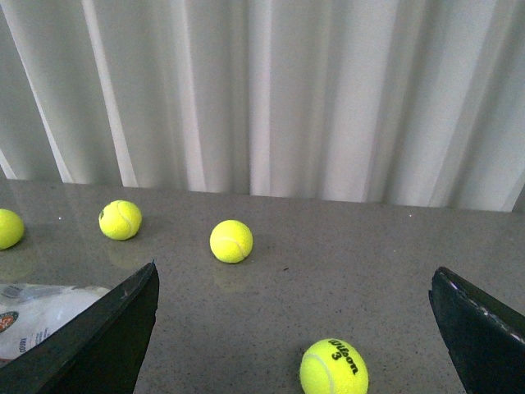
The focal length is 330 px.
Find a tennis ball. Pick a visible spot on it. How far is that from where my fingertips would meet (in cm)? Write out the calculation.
Where the fingertips would meet: at (288, 274), depth ≈ 10.0 cm
Tennis ball: at (332, 365), depth ≈ 31.4 cm
Forward = object depth - fingertip depth = 31.4 - 10.0 = 21.4 cm
Right of the fingertips ≈ 6.0 cm
Down from the fingertips ≈ 13.7 cm
Total distance = √(forward² + right² + down²) = √(21.4² + 6.0² + 13.7²) = 26.1 cm
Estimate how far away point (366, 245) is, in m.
0.587
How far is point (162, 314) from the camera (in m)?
0.440
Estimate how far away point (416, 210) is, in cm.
69.7
